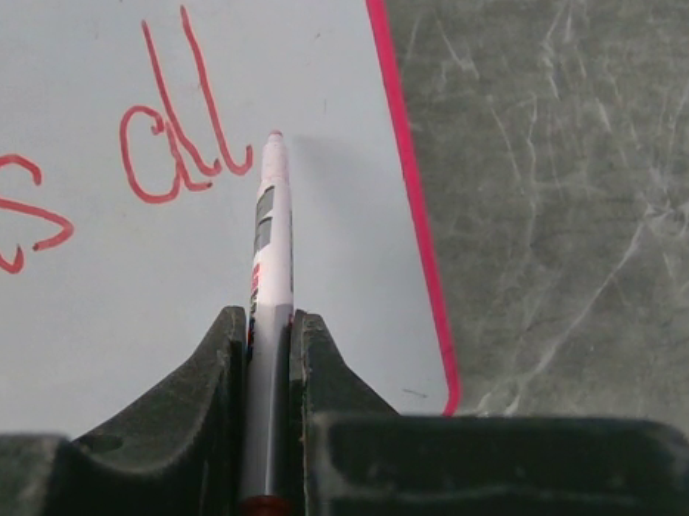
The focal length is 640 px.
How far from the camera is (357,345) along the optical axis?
27.0 centimetres

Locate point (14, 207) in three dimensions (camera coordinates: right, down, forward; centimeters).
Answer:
(-10.5, -1.6, 19.6)

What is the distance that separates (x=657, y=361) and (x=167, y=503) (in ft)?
1.275

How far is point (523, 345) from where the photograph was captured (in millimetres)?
385

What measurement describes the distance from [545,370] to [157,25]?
29.4cm

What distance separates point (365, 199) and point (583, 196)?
0.786ft

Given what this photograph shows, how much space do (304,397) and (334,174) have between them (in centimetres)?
13.7

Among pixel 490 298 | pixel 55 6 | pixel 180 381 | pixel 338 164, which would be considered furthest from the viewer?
pixel 490 298

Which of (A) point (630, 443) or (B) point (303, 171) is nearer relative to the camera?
(A) point (630, 443)

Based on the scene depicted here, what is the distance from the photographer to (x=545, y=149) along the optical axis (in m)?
0.432

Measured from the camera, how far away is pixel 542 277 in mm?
400

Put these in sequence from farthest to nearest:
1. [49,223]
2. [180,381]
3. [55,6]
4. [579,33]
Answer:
[579,33]
[49,223]
[55,6]
[180,381]

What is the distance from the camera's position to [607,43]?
0.466m

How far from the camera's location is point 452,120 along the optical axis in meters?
0.435

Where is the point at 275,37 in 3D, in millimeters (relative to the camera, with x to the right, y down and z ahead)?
(-21, -67, 194)

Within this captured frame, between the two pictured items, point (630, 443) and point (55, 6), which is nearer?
point (630, 443)

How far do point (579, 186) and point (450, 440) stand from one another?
0.420m

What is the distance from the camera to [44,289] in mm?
213

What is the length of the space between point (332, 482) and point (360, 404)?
54 millimetres

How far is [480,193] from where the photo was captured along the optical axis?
41.7cm

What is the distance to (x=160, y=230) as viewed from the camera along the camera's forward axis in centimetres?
21.5

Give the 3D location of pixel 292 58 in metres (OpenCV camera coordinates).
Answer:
(-0.016, -0.062, 0.198)
